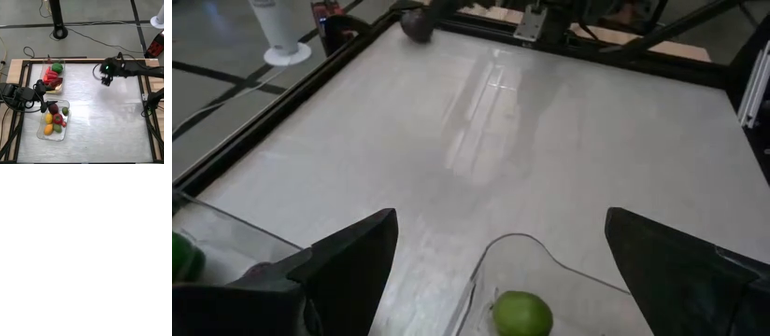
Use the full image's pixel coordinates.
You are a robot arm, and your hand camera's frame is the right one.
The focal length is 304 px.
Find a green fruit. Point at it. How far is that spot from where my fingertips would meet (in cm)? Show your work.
Where the fingertips would meet: at (501, 223), depth ≈ 11.0 cm
Green fruit: at (522, 313), depth ≈ 25.3 cm
Ahead = object depth − fingertip depth = 25.3 − 11.0 = 14.3 cm
Right of the fingertips ≈ 3.1 cm
Down from the fingertips ≈ 10.1 cm
Total distance = √(ahead² + right² + down²) = √(14.3² + 3.1² + 10.1²) = 17.8 cm
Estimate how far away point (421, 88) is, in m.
0.532
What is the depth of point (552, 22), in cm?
63.5
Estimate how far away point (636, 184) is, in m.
0.428
